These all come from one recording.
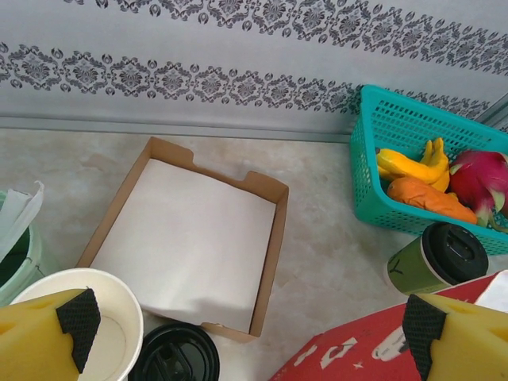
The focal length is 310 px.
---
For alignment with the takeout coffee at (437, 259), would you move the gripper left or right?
right
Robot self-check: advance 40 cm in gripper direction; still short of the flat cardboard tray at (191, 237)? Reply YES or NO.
NO
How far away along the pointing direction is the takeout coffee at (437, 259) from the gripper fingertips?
24.0 cm
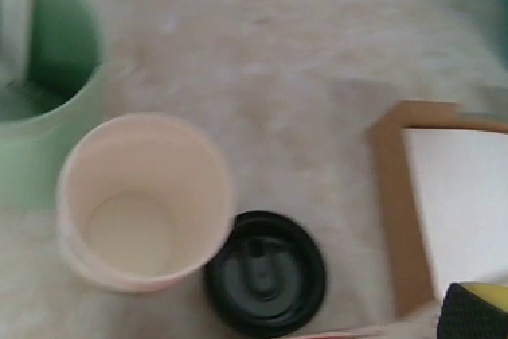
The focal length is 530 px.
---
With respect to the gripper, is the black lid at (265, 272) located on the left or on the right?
right
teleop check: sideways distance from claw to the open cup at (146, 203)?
left by 2.3 cm
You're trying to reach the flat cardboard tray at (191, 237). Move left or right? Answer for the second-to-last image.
left
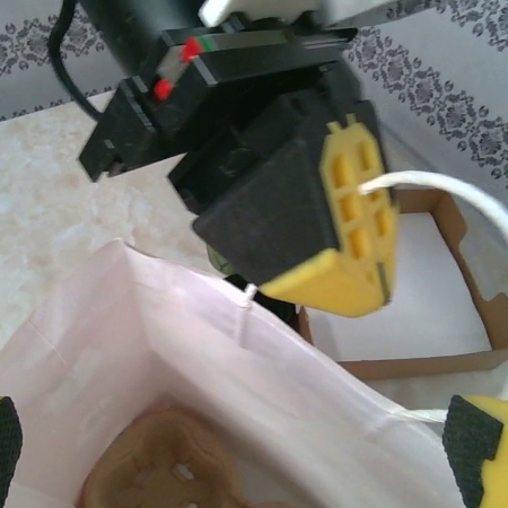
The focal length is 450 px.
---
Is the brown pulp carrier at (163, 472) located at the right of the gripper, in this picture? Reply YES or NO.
NO
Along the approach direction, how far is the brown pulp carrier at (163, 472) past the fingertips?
18.6 cm
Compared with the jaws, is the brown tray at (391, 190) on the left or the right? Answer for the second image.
right
